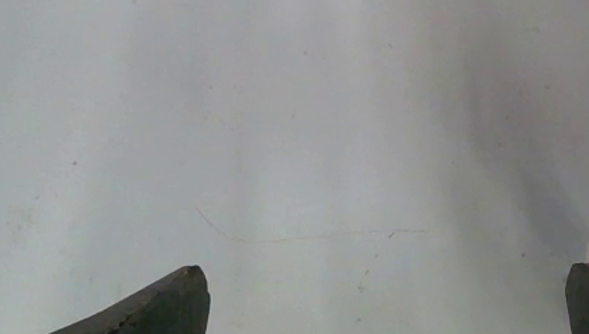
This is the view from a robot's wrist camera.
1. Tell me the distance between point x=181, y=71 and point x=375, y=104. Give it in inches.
6.2
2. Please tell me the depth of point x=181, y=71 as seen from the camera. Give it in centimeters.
51.1
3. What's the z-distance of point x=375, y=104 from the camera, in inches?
19.7
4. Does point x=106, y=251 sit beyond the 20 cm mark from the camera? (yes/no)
yes
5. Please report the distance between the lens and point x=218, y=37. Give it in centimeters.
53.2
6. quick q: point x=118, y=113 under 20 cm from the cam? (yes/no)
no
